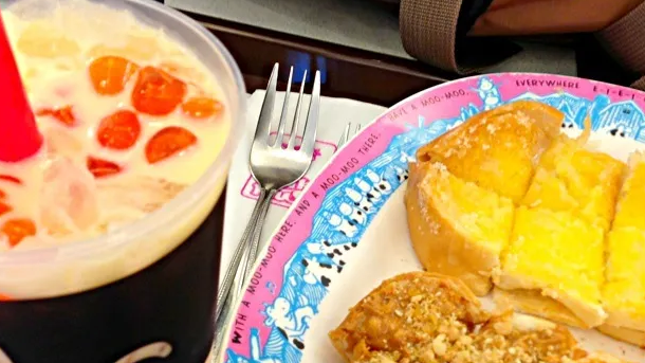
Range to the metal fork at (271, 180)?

16.2in

